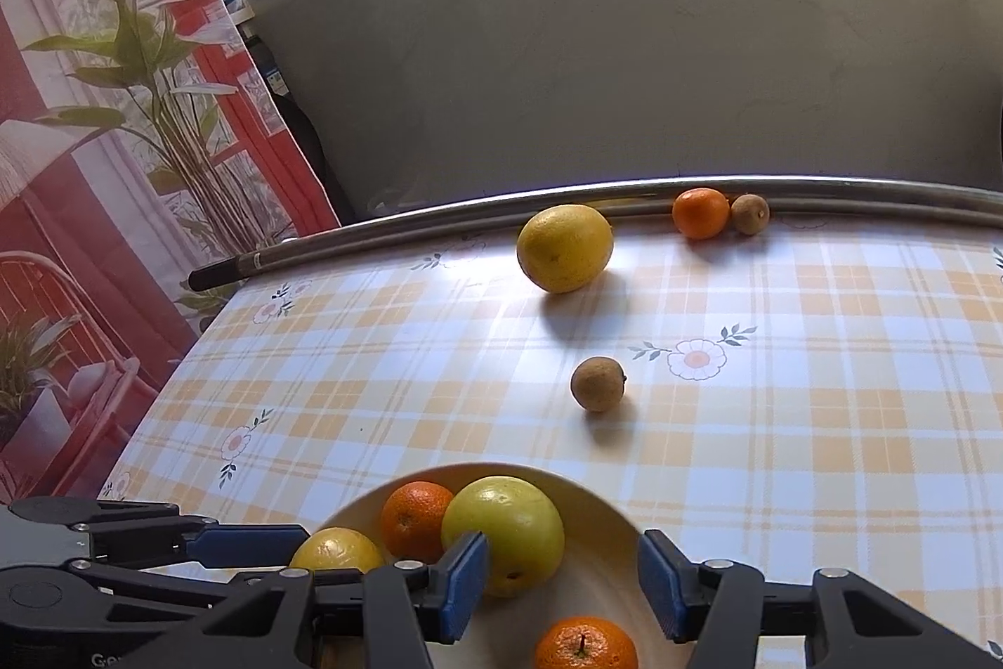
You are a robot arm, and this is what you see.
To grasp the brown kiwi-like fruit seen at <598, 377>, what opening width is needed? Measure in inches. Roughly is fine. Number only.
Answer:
1
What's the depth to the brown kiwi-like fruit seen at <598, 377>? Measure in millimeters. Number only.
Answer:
251
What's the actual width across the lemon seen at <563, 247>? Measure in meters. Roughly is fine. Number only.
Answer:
0.06
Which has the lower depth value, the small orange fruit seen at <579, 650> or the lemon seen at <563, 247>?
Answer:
small orange fruit
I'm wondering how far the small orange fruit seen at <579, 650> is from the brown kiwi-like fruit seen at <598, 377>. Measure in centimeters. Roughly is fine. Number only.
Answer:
13
